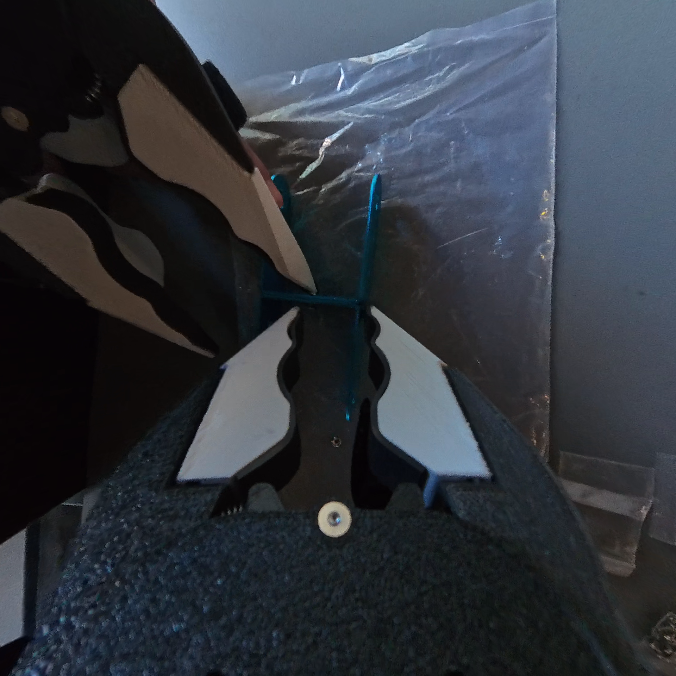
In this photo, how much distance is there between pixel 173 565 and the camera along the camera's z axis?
4.6 cm

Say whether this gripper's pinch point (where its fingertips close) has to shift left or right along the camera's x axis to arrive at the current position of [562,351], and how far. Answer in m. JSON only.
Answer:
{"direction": "right", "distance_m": 0.114}

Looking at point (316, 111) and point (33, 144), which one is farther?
point (316, 111)

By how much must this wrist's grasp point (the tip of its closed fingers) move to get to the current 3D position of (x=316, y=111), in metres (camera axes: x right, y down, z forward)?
(-0.011, -0.114, 0.009)

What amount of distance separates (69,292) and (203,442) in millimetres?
105

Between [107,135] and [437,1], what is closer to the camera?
[107,135]

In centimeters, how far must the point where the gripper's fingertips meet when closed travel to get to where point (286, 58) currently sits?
14.8

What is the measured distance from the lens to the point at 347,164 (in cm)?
16.0

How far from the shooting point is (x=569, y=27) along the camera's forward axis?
0.130 metres

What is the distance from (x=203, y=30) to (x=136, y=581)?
265 mm

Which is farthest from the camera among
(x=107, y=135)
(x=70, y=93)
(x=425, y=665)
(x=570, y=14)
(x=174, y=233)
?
(x=174, y=233)

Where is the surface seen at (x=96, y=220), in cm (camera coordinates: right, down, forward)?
(-9.8, -4.8, 11.6)

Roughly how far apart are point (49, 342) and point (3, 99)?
166 millimetres

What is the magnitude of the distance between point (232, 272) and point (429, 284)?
123 millimetres

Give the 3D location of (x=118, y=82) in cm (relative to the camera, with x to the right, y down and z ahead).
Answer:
(-6.7, -7.7, 8.6)

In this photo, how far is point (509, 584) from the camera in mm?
44

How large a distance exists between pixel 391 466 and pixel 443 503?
0.014 metres

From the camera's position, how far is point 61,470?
0.714 ft

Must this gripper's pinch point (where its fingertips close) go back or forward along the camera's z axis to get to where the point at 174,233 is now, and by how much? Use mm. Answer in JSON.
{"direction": "forward", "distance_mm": 40}

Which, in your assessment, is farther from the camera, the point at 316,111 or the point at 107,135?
the point at 316,111

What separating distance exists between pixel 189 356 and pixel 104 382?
0.271 feet

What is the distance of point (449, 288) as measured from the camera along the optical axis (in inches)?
6.03

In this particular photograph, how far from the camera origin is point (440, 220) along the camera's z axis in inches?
5.94

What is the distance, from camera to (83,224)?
10.9cm

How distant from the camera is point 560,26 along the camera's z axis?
0.131m

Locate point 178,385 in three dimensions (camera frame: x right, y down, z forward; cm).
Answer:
(-11.4, 3.4, 20.2)

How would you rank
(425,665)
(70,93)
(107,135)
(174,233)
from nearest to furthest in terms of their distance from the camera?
(425,665) → (70,93) → (107,135) → (174,233)
